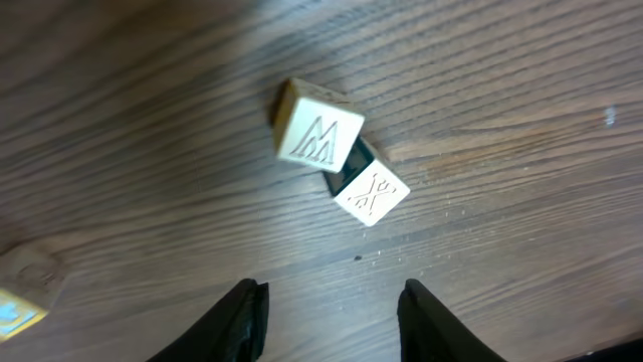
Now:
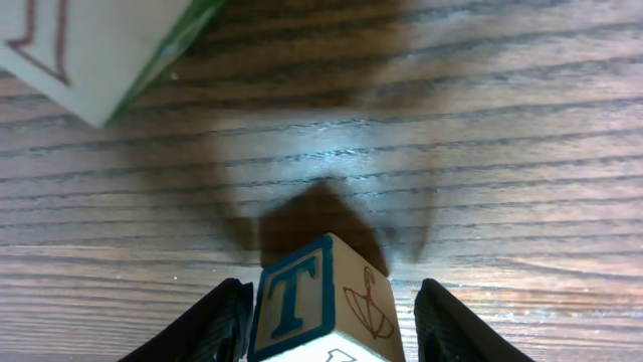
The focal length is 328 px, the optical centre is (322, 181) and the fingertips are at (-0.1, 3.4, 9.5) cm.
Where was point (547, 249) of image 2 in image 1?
[474, 117]
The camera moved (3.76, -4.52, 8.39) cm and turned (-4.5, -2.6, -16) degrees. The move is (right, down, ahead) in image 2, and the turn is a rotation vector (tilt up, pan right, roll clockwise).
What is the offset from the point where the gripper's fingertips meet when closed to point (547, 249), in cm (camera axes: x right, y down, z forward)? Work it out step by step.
Match in image 1: (474, 117)
Lens distortion: small
Without the rotation = (474, 117) rotated by (4.5, 2.6, 16) degrees = (511, 137)
Parallax in y = 137 − 249 = -112 px
Pixels from centre = 137 − 181 = -44 px
Depth = (focal length × move down − pixels from centre × move ahead) ÷ parallax = (328 × (-4.52) − (-44) × 8.39) ÷ (-112) = (-1482.56 − (-369.16)) ÷ (-112) = -1113.4 ÷ (-112) = 9.9 cm
Right of the camera = (x − centre x) × depth ÷ focal length = (547 − 322) × 9.9 ÷ 328 = 6.8 cm
Down from the camera = (y − centre y) × depth ÷ focal length = (249 − 181) × 9.9 ÷ 328 = 2.1 cm
Offset = (right, down, depth) − fingertips = (6.8, 2.1, 9.9) − (-0.1, 3.4, 9.5) = (6.9, -1.3, 0.4) cm
Is that point where the fingertips would close? no
